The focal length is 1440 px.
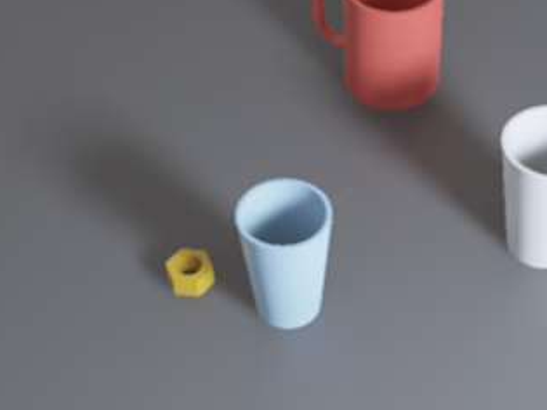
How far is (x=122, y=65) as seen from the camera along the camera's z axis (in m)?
1.303

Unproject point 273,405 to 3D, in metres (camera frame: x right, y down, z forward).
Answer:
(0.000, 0.145, 1.038)

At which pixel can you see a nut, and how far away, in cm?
[191,280], 110.0 cm

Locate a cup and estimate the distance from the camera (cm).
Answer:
(292, 268), 102.5 cm

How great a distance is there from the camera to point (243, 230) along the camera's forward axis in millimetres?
1020

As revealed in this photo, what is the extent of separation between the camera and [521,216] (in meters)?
1.079

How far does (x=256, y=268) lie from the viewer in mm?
1038

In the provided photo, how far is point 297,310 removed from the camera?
106.9cm

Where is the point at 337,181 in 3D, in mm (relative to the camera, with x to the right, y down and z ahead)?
(53, -19, 1190)

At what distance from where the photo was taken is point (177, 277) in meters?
1.103

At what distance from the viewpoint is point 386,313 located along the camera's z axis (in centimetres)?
109.2

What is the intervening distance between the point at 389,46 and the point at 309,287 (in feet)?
0.818

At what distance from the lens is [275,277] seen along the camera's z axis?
103.4 cm

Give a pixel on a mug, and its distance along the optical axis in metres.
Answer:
(388, 42), 1.192 metres

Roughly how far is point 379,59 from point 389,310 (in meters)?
0.232
